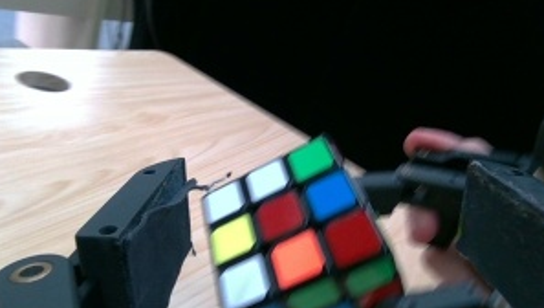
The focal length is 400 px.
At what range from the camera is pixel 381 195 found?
0.205 meters

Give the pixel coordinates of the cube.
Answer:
(301, 248)

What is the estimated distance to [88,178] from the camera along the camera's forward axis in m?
0.320

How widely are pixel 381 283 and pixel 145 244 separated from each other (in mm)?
97

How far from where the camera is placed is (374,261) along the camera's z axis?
0.452 ft

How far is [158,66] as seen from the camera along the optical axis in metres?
0.594

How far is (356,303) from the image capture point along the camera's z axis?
0.479 ft

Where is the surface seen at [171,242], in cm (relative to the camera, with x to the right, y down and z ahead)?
(-2.2, 2.0, 8.8)

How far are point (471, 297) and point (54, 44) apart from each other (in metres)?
2.119

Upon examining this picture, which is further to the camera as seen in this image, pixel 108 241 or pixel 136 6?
pixel 136 6

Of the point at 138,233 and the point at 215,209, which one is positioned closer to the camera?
the point at 138,233

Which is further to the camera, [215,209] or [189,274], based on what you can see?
[189,274]

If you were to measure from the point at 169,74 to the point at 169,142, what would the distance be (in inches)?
7.94

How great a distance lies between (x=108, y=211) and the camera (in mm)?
76

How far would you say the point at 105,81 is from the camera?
489mm

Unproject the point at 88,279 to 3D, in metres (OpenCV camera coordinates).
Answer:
(-0.032, 0.022, 0.069)

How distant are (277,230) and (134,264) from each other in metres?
0.096

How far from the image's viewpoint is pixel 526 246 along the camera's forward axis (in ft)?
0.244
